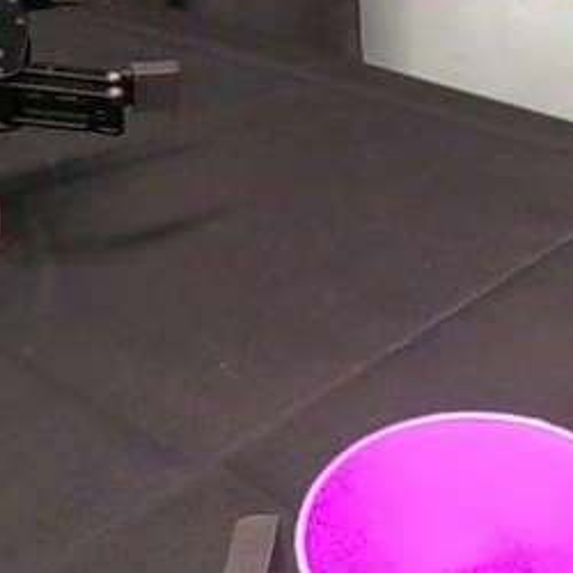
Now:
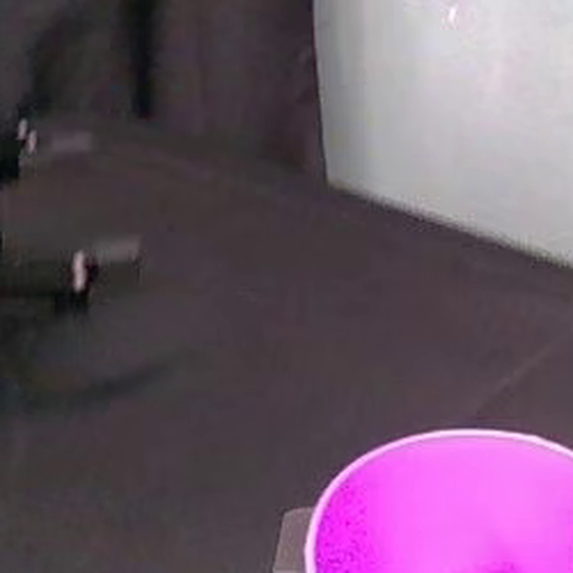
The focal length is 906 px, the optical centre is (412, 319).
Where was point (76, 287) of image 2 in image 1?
[112, 96]
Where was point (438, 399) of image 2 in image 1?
[490, 253]
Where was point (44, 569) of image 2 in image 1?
[72, 395]
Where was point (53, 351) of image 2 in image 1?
[83, 204]
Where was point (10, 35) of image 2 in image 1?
out of view
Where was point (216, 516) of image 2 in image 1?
[255, 351]
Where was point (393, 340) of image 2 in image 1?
[440, 200]
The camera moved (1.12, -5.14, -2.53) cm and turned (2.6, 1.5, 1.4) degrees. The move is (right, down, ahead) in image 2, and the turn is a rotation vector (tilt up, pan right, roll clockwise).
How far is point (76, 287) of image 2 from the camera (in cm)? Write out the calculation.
Same point in image 1: (112, 96)
Lens distortion: small
Corrected for the turn = (112, 96) rotated by (-2.6, -1.5, -1.4) degrees = (84, 145)
Shift in y = 145 - 287 = -142 px
Pixels from centre = 145 - 319 = -174 px
Depth = (focal length · move down - pixels from centre · move ahead) / shift = (906 · (-5.14) - (-174) · (-2.53)) / (-142) = (-4656.84 - 440.22) / (-142) = -5097.06 / (-142) = 35.9 cm
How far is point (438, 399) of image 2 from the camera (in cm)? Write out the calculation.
Same point in image 1: (490, 253)
Lens distortion: small
Corrected for the turn = (490, 253) rotated by (-2.6, -1.5, -1.4) degrees = (465, 293)
Shift in y = 293 - 399 = -106 px
Pixels from centre = 293 - 319 = -26 px
Depth = (focal length · move down - pixels from centre · move ahead) / shift = (906 · (-5.14) - (-26) · (-2.53)) / (-106) = (-4656.84 - 65.78) / (-106) = -4722.62 / (-106) = 44.6 cm
